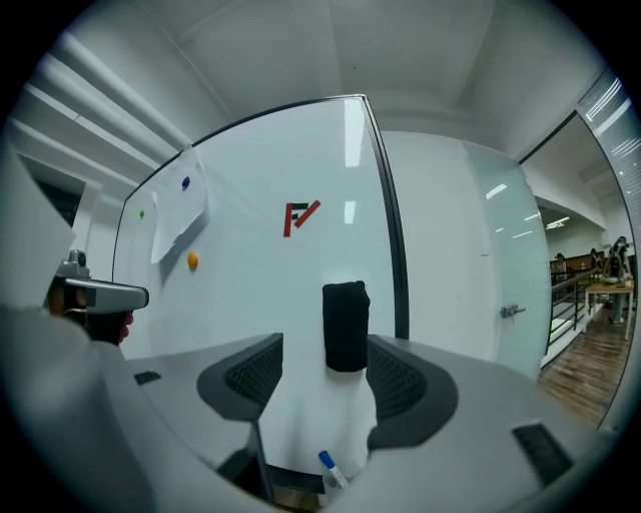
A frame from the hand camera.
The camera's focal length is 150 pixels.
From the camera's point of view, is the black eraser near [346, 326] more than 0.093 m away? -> yes
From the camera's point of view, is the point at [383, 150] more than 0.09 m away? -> yes
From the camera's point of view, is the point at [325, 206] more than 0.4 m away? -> no
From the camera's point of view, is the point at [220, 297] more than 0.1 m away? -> yes
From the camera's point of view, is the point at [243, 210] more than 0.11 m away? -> yes
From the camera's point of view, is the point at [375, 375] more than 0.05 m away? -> yes
